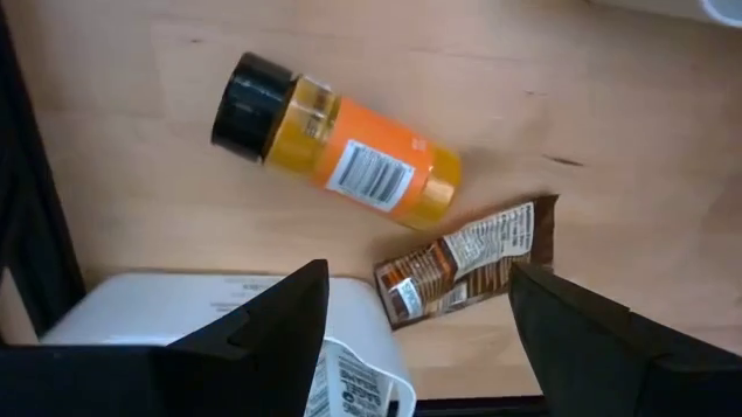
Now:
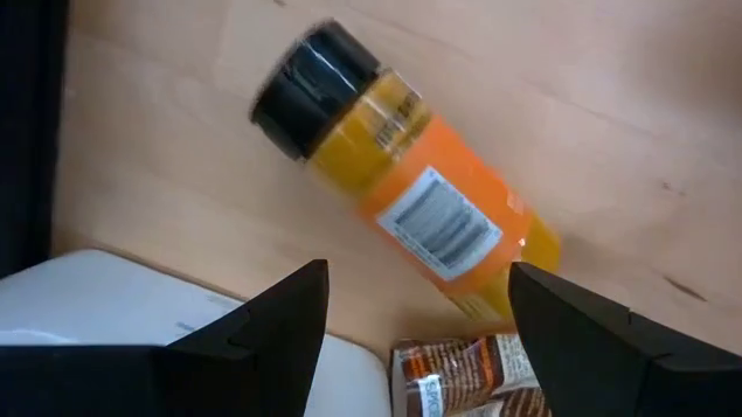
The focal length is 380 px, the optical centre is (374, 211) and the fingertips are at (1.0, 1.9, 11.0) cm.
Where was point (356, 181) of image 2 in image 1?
[304, 164]
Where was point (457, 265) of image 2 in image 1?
[391, 199]
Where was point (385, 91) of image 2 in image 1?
[302, 94]
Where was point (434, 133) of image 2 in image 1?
[346, 112]
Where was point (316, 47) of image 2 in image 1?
[241, 78]
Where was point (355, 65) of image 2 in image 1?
[275, 82]
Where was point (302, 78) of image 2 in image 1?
[241, 104]
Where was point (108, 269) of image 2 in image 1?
[137, 285]
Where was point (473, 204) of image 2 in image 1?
[388, 155]
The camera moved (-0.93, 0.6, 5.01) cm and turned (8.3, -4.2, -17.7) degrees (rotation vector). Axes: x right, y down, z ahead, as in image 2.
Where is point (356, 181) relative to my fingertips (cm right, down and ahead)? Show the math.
In image 1: (304, 164)
Lens distortion: small
Without the rotation = (304, 164) rotated by (-8.3, 4.2, 17.7) degrees = (342, 204)
Parallax in y = 204 - 181 = 23 px
Pixels from centre = 204 - 211 = -7 px
Depth = (focal length × move down - pixels from centre × move ahead) / parallax = (380 × 0.6 - (-7) × 5.01) / 23 = (228 - (-35.07)) / 23 = 263.07 / 23 = 11.4 cm
Right of the camera = (x - centre x) × depth / focal length = (356 - 374) × 11.4 / 380 = -0.5 cm
Down from the camera = (y - centre y) × depth / focal length = (181 - 211) × 11.4 / 380 = -0.9 cm
Offset = (right, down, depth) - fingertips = (-0.5, -0.9, 11.4) - (1.0, 1.9, 11.0) = (-1.5, -2.8, 0.4) cm
Between the fingers? no
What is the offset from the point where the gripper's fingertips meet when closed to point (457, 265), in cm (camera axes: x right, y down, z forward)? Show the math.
In image 1: (391, 199)
Lens distortion: small
Without the rotation = (391, 199) rotated by (-8.3, 4.2, 17.7) degrees = (413, 264)
Parallax in x = 413 - 457 = -44 px
Pixels from centre = 413 - 374 = 39 px
Depth = (focal length × move right - pixels from centre × move ahead) / parallax = (380 × (-0.93) - 39 × 5.01) / (-44) = (-353.4 - 195.39) / (-44) = -548.79 / (-44) = 12.5 cm
Right of the camera = (x - centre x) × depth / focal length = (457 - 374) × 12.5 / 380 = 2.7 cm
Down from the camera = (y - centre y) × depth / focal length = (265 - 211) × 12.5 / 380 = 1.8 cm
Offset = (right, down, depth) - fingertips = (2.7, 1.8, 12.5) - (1.0, 1.9, 11.0) = (1.7, -0.1, 1.5) cm
Between the fingers? maybe
